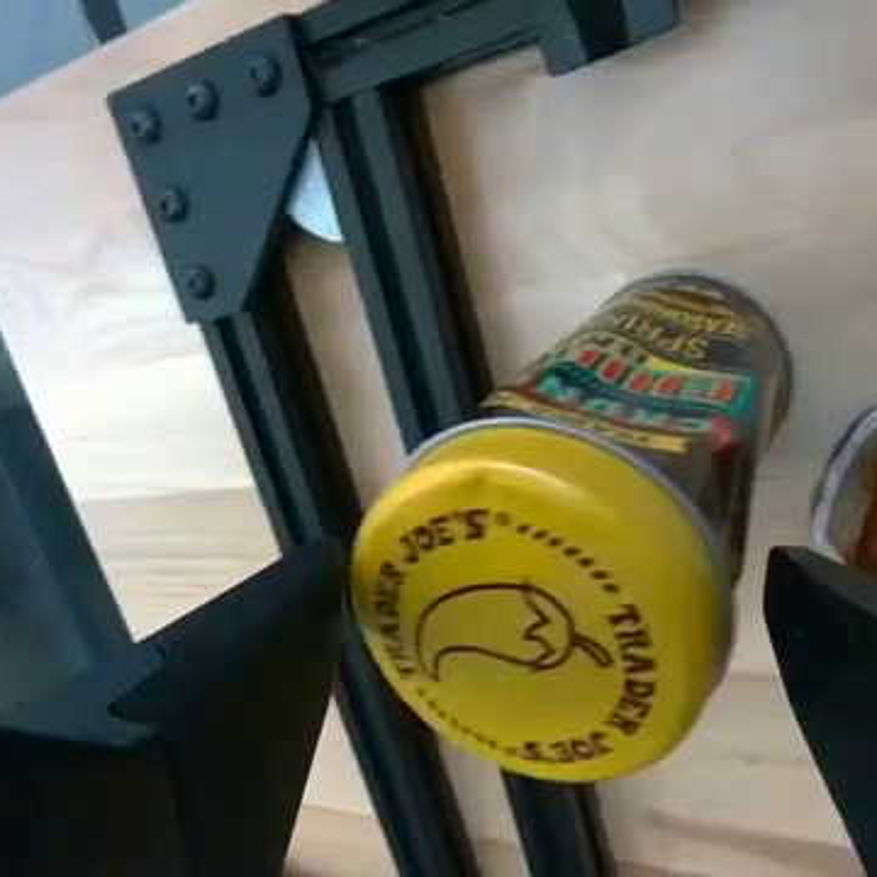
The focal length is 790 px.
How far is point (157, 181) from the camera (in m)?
0.202
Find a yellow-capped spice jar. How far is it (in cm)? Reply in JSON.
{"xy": [546, 561], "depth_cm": 8.7}
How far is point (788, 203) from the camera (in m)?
0.162
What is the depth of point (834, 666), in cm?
8.8
